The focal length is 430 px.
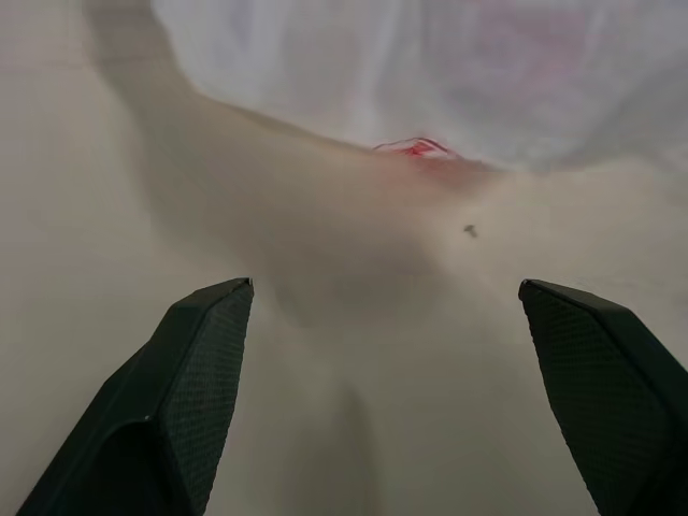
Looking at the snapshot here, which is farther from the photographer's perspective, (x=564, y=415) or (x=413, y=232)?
(x=413, y=232)

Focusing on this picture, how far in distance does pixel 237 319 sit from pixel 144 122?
0.502ft

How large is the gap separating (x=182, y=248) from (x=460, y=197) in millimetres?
133

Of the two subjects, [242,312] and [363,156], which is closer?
[242,312]

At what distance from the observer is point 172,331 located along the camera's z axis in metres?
0.069

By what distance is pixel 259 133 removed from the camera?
0.201 m

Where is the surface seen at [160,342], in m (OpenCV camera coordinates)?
(-0.029, 0.013, 0.067)

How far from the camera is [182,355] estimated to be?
6.4 cm

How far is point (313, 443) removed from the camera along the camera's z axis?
121 millimetres

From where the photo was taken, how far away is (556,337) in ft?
0.280

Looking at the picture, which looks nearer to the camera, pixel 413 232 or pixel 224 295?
pixel 224 295

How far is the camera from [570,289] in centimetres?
9.1

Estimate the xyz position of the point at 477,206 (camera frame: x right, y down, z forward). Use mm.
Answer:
(67, -26, 210)

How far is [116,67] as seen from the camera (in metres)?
0.222

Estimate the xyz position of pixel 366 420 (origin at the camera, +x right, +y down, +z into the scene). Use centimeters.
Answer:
(0.7, 5.0, 13.0)

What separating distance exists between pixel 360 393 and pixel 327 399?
0.036 ft

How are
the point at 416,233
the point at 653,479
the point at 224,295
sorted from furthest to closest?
the point at 416,233, the point at 224,295, the point at 653,479

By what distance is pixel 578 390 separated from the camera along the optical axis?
7.6 cm

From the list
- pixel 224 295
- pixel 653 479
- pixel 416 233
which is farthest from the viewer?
pixel 416 233

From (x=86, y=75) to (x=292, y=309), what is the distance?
0.171 meters

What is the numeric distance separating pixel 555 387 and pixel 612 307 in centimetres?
2.1

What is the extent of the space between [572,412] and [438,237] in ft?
0.397

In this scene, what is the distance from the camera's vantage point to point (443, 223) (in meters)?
0.199
